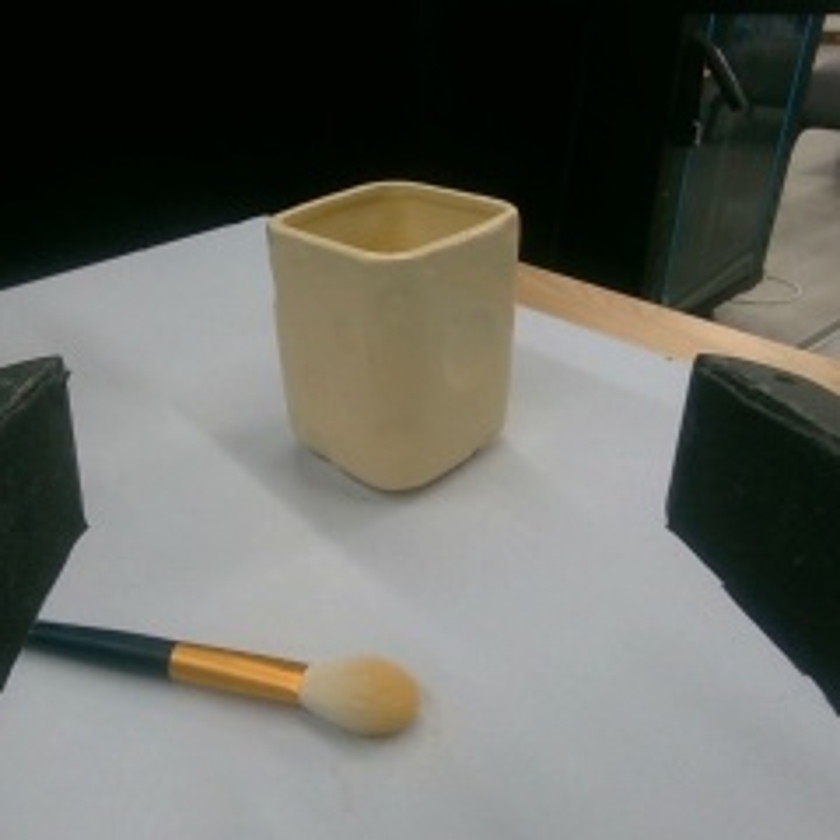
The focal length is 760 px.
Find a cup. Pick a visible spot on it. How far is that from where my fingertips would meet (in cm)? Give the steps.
Where the fingertips would meet: at (380, 464), depth ~ 11.2 cm
Cup: at (393, 327), depth ~ 28.2 cm
Ahead = object depth - fingertip depth = 28.2 - 11.2 = 17.0 cm
Right of the fingertips ~ 1.8 cm
Down from the fingertips ~ -4.1 cm
Straight-line distance = sqrt(ahead**2 + right**2 + down**2) = sqrt(17.0**2 + 1.8**2 + (-4.1)**2) = 17.6 cm
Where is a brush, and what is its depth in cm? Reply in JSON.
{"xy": [257, 673], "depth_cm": 24.1}
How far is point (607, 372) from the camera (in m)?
0.410
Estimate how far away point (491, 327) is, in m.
0.312
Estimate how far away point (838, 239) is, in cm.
252.5
